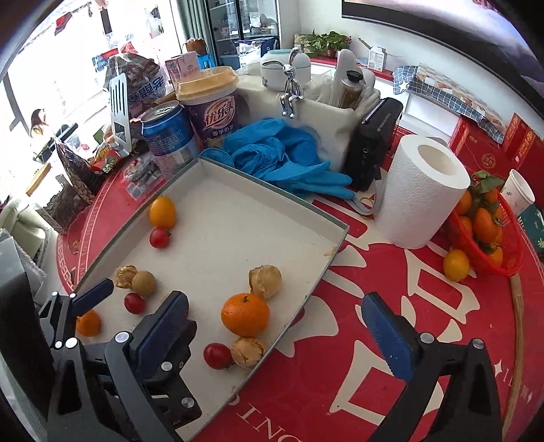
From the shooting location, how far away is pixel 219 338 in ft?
0.548

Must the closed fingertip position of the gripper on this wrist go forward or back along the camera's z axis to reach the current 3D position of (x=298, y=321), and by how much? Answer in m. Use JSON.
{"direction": "forward", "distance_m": 0.045}

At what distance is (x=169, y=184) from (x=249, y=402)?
0.835ft

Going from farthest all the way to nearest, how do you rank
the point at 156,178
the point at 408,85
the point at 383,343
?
the point at 408,85 > the point at 156,178 > the point at 383,343

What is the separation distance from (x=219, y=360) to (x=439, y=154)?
0.271 meters

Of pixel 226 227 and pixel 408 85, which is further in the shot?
pixel 408 85

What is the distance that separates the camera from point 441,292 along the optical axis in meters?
0.169

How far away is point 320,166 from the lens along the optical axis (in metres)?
0.209

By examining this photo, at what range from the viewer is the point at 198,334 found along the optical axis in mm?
169

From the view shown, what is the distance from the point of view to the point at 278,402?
135 millimetres

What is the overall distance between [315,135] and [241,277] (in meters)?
0.177

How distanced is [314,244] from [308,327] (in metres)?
0.083

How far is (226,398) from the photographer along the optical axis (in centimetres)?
13.6

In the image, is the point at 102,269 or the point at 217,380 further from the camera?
the point at 102,269

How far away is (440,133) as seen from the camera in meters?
1.016

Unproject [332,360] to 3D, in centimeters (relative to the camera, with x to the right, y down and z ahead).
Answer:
(5.0, 11.1, 15.2)

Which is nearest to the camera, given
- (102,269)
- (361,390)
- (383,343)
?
(383,343)

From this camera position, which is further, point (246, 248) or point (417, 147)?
point (246, 248)

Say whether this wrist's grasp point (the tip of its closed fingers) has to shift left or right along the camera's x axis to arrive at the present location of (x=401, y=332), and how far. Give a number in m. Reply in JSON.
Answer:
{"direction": "right", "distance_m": 0.050}

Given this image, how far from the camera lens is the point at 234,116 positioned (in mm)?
246

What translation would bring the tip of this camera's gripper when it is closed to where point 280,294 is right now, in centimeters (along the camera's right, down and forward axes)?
(0.4, 2.1, 5.8)

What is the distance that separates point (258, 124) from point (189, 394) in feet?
0.889

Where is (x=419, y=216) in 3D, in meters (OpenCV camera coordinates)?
(0.135, -0.015, 0.163)

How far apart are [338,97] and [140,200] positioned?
0.299 meters

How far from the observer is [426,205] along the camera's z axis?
5.83 inches

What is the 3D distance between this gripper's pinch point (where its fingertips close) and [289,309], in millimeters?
61

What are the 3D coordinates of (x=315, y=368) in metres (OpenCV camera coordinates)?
(0.035, 0.116, 0.150)
